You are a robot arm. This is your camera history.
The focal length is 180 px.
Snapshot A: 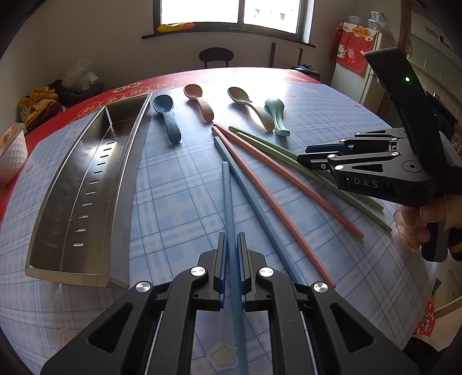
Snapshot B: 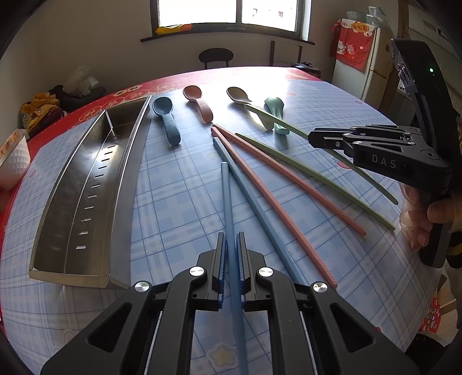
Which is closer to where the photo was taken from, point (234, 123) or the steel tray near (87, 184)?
the steel tray near (87, 184)
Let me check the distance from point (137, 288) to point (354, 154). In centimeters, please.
15.4 centimeters
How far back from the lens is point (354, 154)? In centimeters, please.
10.5 centimeters
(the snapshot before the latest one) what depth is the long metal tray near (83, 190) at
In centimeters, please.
15.5 centimeters
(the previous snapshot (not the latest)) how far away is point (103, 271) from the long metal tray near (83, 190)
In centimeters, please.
13.7 centimeters
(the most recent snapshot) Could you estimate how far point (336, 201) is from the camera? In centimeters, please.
15.6 centimeters
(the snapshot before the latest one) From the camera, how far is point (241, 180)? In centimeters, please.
16.9 centimeters
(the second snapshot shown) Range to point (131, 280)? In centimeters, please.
10.8 centimeters
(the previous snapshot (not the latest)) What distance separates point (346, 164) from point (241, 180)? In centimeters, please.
9.8 centimeters
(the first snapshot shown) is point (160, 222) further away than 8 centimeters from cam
yes
